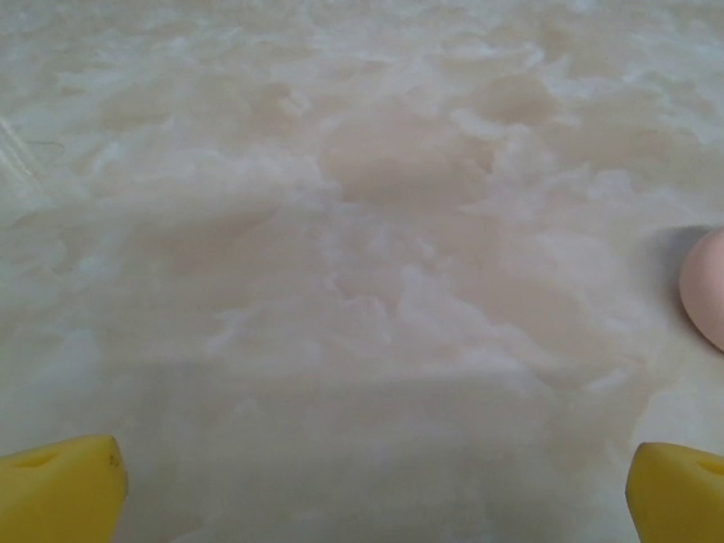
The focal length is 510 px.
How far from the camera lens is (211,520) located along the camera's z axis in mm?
131

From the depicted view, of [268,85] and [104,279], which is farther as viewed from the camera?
[268,85]

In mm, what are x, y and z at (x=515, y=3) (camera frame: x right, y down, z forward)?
(84, -147, 277)

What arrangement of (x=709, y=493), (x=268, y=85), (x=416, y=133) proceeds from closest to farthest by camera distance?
1. (x=709, y=493)
2. (x=416, y=133)
3. (x=268, y=85)

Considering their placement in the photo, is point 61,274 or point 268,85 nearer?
point 61,274

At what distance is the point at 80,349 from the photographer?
16.2cm

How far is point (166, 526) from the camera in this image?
0.13 m

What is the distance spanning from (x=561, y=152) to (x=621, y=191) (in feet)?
0.10

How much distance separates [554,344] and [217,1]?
260mm

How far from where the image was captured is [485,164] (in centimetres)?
20.4

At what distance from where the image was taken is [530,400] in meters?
0.15

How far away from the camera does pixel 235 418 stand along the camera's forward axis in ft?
0.48

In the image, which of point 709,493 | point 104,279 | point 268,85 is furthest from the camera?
point 268,85

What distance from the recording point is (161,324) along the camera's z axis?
0.543 feet

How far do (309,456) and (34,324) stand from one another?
10.3 cm

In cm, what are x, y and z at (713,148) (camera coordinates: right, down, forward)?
(14.6, -5.1, 20.6)

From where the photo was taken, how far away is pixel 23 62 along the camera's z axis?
0.26 meters

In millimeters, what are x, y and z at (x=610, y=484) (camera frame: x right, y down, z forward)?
(66, 57, 132)

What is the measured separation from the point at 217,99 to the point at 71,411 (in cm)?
14.9

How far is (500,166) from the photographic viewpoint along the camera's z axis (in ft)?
0.67

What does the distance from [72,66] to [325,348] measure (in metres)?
0.21

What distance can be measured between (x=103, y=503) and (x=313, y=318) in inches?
3.38
